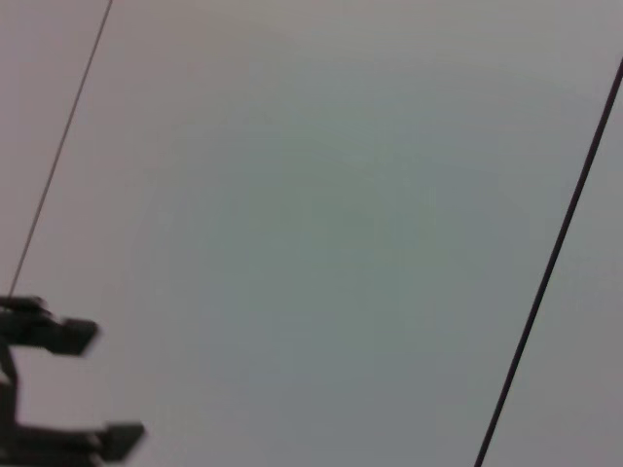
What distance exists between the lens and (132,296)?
481 millimetres

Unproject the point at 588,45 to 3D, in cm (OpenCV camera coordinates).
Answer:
(16.8, -11.8, 37.0)

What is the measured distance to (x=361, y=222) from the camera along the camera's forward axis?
40.7 centimetres

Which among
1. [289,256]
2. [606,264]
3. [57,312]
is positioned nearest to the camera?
[606,264]

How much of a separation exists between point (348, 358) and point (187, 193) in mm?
178

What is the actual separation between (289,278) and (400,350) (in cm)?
9.4

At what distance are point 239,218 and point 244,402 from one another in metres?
0.135

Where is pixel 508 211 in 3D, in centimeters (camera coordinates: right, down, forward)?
(12.1, -1.5, 37.5)

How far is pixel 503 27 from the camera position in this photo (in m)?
0.387

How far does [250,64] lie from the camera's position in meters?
0.445

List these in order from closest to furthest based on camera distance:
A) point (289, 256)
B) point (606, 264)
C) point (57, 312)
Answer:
point (606, 264)
point (289, 256)
point (57, 312)

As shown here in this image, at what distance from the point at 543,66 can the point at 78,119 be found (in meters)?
0.366

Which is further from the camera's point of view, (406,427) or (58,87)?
(58,87)

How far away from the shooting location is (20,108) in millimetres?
519

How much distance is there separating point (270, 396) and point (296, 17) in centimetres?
27.6

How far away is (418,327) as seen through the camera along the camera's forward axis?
1.267 feet

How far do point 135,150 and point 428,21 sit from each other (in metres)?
0.248

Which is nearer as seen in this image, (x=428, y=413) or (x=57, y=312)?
(x=428, y=413)

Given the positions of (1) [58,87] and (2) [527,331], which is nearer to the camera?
(2) [527,331]

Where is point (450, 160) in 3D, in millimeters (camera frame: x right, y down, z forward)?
(87, -50, 390)

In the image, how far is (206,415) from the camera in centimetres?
44.3

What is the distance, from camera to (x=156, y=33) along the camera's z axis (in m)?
0.477

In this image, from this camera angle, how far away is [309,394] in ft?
1.343
